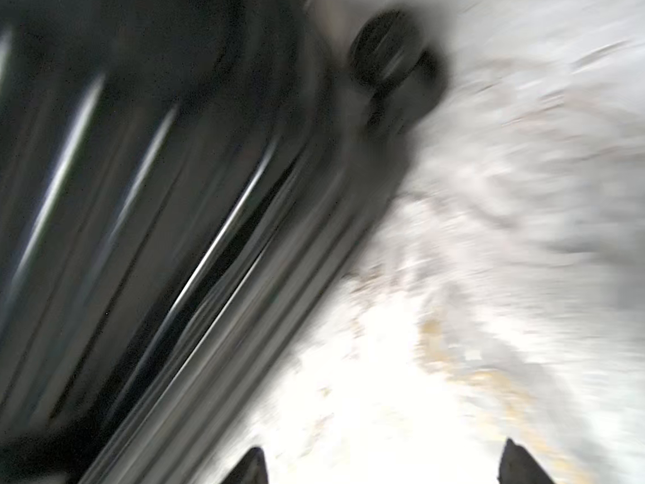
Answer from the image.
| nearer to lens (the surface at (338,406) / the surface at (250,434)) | The surface at (338,406). |
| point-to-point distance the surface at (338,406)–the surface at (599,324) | 15.7 cm. |
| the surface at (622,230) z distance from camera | 15.9 cm. |
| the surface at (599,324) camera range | 15.7 cm. |
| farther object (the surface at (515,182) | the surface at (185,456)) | The surface at (185,456). |
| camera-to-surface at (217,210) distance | 17.8 cm. |
